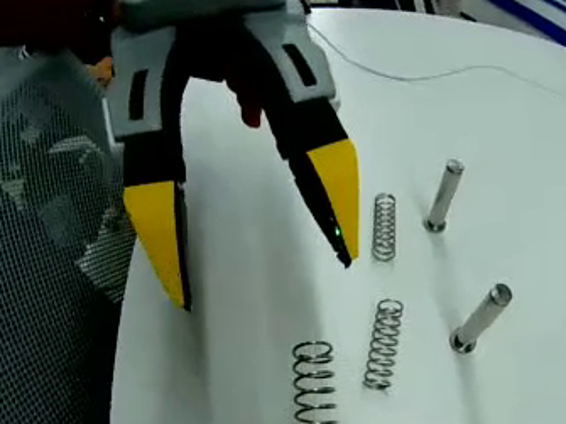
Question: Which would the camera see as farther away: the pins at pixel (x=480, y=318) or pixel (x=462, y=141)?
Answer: My answer is pixel (x=462, y=141).

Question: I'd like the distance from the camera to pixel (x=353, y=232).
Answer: Somewhere near 0.138 m.

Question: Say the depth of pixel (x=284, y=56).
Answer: The depth is 0.152 m.

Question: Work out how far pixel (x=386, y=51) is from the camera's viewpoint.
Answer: The depth is 0.497 m.

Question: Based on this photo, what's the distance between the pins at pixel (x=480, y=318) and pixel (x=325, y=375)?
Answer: Roughly 0.089 m.

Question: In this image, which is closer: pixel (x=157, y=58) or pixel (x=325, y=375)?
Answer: Pixel (x=157, y=58), by the look of it.

